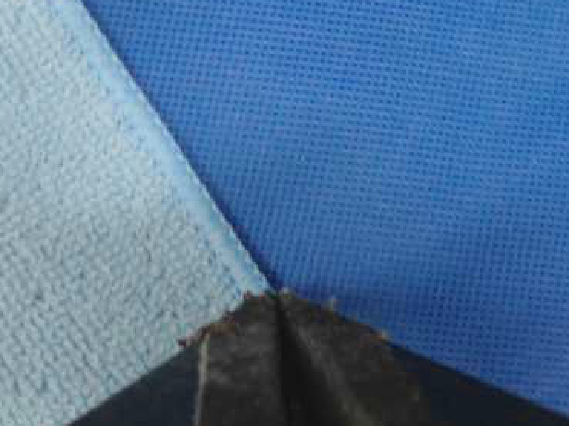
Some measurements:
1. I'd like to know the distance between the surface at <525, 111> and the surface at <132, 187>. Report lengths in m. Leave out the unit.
0.066
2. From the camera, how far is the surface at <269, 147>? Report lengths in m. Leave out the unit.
0.175
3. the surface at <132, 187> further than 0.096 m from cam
Yes.
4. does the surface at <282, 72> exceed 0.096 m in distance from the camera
Yes.
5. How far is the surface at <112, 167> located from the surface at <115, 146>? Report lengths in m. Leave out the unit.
0.007
